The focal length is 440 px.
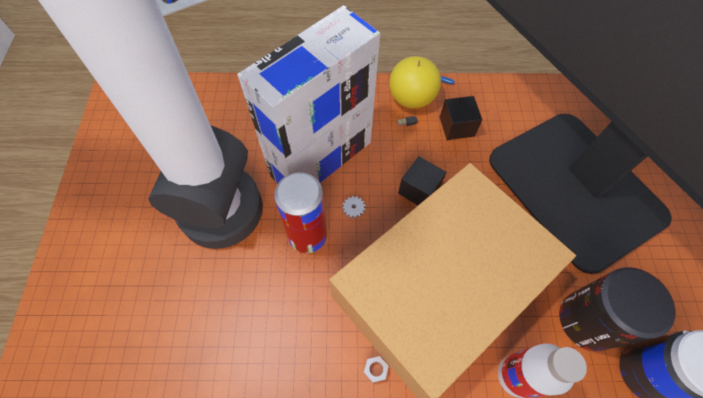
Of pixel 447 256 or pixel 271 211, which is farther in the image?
pixel 271 211

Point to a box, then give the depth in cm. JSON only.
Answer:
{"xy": [315, 96], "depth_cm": 46.8}

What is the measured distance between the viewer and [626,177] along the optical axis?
2.077ft

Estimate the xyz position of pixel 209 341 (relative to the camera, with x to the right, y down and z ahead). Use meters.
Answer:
(-0.175, 0.175, 0.536)

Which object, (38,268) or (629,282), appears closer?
(629,282)

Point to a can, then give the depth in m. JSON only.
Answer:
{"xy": [617, 310], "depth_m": 0.448}

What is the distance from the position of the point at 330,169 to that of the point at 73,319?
382 mm

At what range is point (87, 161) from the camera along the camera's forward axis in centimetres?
64.6

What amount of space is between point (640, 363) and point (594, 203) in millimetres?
218

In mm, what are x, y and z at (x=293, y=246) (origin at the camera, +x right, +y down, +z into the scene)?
(-77, 63, 578)

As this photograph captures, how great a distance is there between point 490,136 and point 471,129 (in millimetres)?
42

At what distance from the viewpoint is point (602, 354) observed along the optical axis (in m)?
0.534

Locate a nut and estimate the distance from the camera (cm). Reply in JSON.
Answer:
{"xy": [381, 364], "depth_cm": 51.3}

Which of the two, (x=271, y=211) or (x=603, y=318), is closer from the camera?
(x=603, y=318)

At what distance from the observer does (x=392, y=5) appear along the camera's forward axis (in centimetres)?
204.0

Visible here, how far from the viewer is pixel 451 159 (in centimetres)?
65.5

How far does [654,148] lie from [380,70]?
1476 mm

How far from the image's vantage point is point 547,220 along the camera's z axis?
0.601 metres

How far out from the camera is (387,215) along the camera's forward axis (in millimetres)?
613

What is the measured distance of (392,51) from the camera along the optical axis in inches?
75.34
